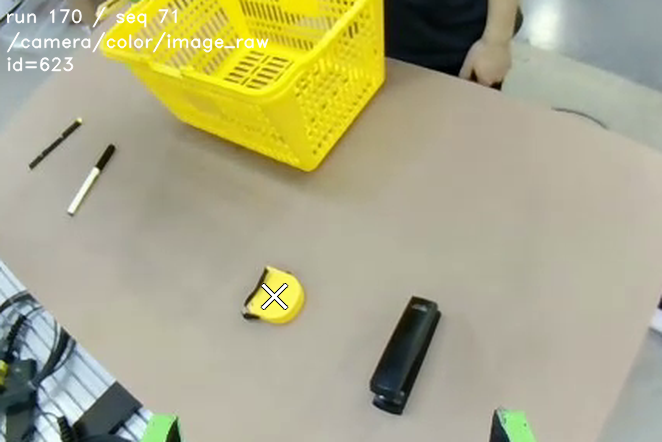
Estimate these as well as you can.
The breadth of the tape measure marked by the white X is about 6.1 cm.
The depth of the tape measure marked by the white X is 62.7 cm.
